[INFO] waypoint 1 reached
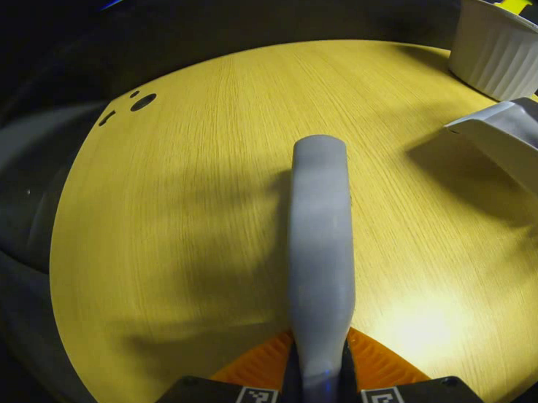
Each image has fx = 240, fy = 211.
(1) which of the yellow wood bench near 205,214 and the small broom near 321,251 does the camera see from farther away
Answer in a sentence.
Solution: Of the yellow wood bench near 205,214 and the small broom near 321,251, the more remote from the camera is the yellow wood bench.
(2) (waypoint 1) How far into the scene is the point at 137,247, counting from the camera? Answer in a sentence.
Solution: The distance between the lens and the point at 137,247 is 0.197m.
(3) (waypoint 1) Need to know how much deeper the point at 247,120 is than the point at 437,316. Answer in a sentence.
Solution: The camera's distance to the point at 247,120 is greater than its distance to the point at 437,316 by 0.135m.
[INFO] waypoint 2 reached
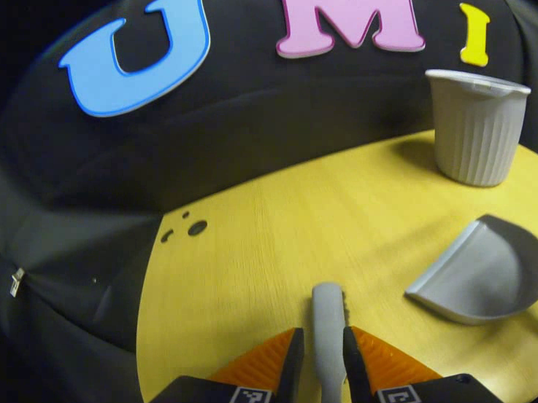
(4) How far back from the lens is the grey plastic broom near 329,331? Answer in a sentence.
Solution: The grey plastic broom near 329,331 is at a depth of 0.198m.
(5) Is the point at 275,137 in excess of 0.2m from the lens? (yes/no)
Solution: yes
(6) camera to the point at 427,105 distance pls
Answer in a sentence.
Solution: The point at 427,105 is at a depth of 0.483m.
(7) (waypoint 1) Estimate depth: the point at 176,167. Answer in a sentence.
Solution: The z-distance from the camera to the point at 176,167 is 0.236m.
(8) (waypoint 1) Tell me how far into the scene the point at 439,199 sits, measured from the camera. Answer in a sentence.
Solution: From the look of it, the point at 439,199 is 0.165m from the camera.
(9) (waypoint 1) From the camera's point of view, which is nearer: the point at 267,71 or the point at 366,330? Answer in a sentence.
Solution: From the camera's viewpoint, the closer of the point at 267,71 and the point at 366,330 is the point at 366,330.
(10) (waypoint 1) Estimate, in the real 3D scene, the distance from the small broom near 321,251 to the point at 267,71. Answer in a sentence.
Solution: The vector from the small broom near 321,251 to the point at 267,71 has a length of 0.329m.
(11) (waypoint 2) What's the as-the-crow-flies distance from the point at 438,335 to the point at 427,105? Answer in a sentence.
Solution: The distance from the point at 438,335 to the point at 427,105 is 0.626m.
